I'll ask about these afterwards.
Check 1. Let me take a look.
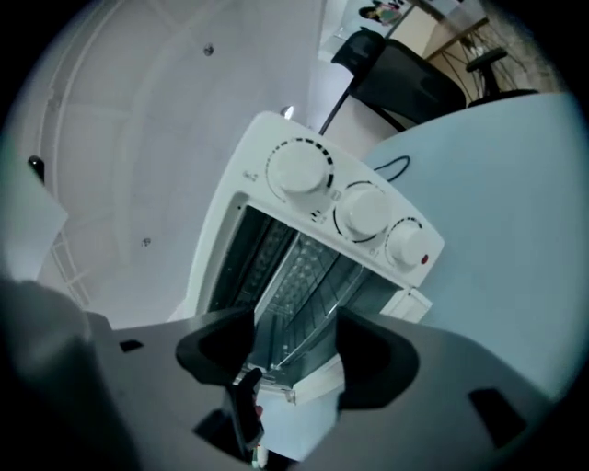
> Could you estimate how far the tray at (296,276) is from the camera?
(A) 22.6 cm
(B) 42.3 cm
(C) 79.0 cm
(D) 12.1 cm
B
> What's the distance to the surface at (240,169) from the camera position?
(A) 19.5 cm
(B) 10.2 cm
B
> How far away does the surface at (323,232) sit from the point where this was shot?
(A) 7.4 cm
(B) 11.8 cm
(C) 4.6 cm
B
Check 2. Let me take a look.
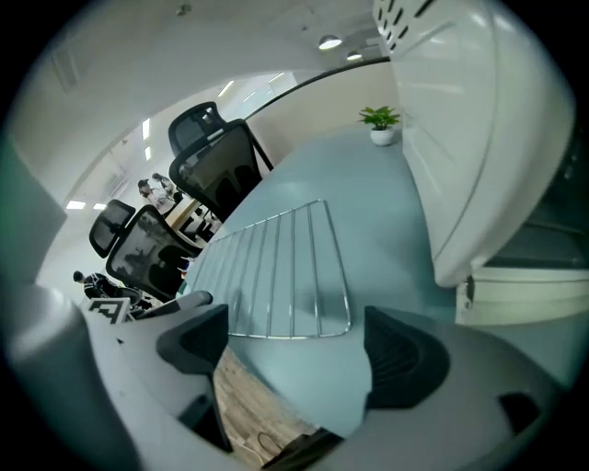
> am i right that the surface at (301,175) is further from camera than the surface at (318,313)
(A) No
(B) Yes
B
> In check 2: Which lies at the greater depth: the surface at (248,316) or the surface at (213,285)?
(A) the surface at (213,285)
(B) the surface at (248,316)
A
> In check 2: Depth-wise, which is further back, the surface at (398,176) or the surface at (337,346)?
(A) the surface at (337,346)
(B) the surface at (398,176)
B
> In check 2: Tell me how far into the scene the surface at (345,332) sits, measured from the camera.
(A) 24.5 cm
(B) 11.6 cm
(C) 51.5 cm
B
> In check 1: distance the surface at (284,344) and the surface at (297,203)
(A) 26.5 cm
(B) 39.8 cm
B
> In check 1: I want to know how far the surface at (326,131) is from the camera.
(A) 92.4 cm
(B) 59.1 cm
B
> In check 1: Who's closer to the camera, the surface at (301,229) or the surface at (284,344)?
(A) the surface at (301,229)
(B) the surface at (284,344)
A
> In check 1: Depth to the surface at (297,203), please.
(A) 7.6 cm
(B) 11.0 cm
B
